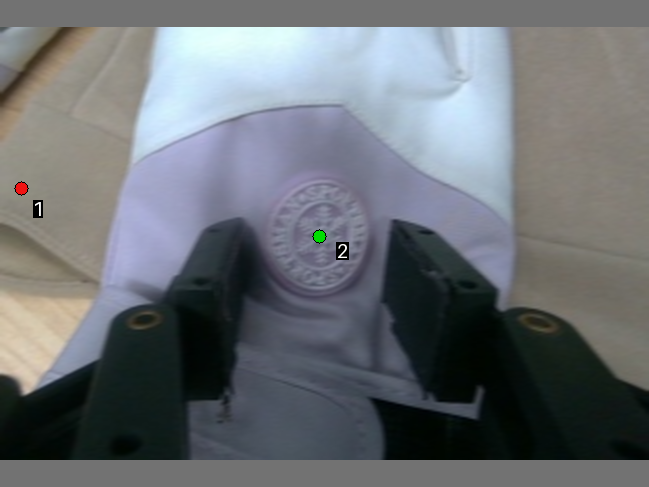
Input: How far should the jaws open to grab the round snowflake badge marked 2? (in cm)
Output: 2.3
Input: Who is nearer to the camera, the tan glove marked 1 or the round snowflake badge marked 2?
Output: round snowflake badge
